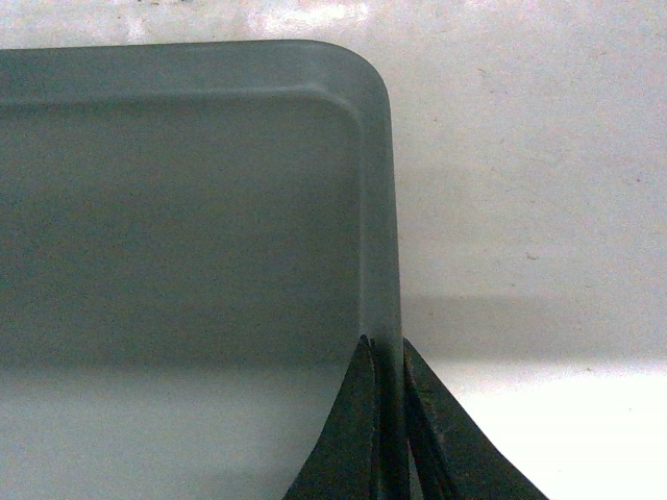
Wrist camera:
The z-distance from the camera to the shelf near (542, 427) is 10 centimeters.
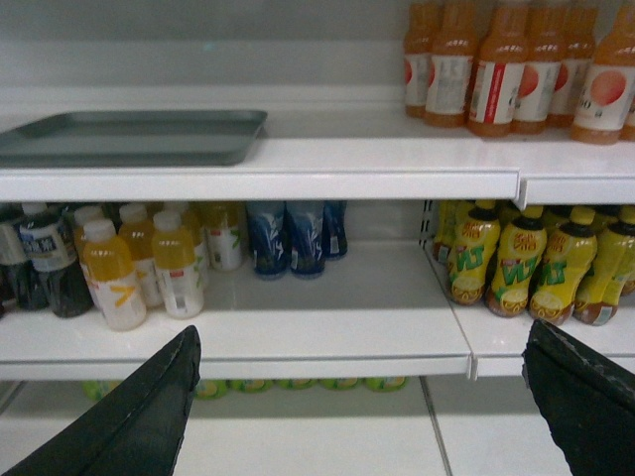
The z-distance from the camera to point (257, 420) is 79 centimeters.
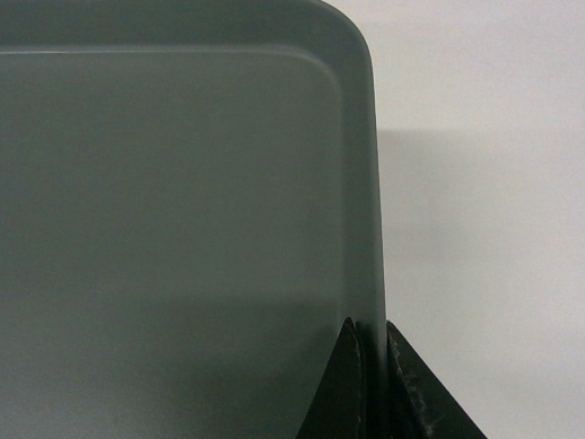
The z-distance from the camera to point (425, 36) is 27 centimeters.
